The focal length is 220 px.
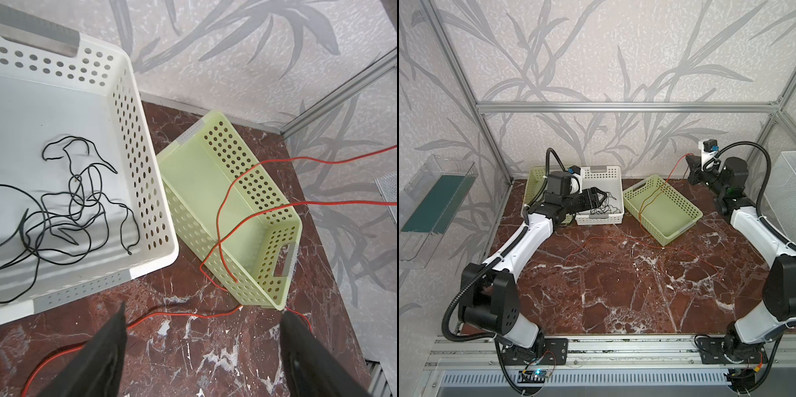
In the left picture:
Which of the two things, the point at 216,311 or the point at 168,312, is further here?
the point at 216,311

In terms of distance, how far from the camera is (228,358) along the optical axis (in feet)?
1.179

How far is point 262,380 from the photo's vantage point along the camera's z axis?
384 mm

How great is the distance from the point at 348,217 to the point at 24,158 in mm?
802

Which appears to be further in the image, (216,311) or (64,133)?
(216,311)

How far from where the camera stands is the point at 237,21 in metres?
0.387

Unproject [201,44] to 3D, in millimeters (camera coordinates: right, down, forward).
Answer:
(7, -265, 407)

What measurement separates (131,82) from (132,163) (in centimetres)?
10.7

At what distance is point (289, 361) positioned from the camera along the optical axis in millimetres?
83

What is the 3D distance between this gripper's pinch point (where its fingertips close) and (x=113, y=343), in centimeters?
3.5

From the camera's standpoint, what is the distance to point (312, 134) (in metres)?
0.754

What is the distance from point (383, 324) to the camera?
24.80 inches

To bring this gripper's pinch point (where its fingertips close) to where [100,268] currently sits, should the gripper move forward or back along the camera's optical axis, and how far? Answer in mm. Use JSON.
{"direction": "forward", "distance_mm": 192}

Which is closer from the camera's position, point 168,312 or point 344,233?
point 168,312

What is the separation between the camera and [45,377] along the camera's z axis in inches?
9.09

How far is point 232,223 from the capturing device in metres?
0.463

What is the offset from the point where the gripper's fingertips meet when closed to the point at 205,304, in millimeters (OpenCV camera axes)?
(11, 112, 273)

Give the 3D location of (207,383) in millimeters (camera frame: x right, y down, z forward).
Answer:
(13, 252, 325)

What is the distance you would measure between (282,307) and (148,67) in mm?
458

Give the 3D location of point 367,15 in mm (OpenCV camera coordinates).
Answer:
(347, -352, 446)

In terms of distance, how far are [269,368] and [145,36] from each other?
1.899 feet

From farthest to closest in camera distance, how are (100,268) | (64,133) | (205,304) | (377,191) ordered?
(377,191) > (205,304) > (64,133) > (100,268)

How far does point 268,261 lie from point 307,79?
1.526 ft

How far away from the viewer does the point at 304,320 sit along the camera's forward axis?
504 mm

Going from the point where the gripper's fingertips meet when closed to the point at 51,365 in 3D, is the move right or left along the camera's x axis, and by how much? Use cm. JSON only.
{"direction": "left", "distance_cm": 15.5}

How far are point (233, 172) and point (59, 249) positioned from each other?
1.137 feet

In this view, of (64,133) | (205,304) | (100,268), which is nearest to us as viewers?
(100,268)
